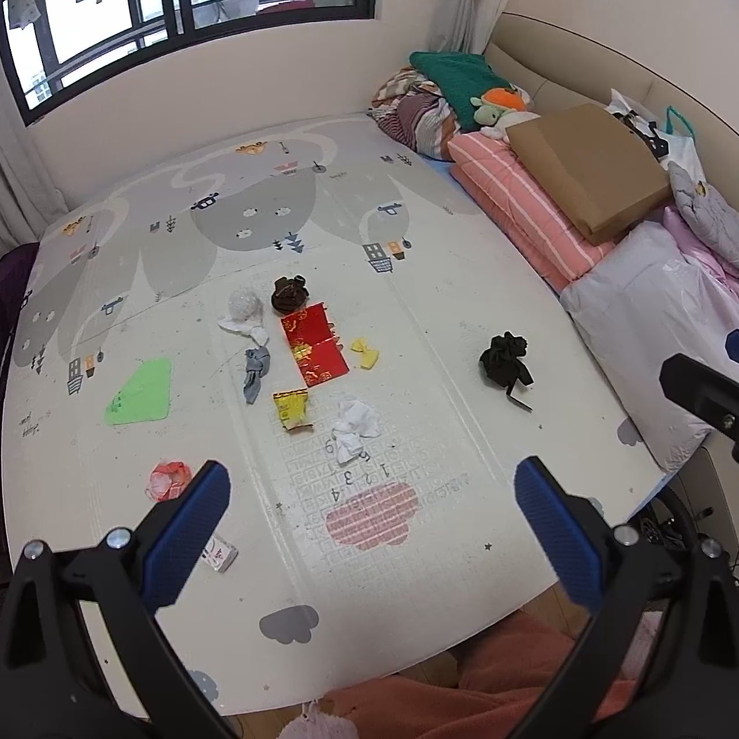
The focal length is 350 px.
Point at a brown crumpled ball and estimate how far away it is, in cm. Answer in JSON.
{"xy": [289, 294], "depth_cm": 69.5}
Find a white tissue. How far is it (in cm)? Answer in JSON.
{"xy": [355, 426], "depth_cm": 62.2}
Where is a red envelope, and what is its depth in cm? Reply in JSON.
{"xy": [315, 351], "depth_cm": 70.5}
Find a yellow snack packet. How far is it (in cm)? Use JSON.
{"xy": [292, 409], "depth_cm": 62.2}
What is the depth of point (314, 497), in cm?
57.5
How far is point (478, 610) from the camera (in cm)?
47.8
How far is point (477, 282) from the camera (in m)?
0.815
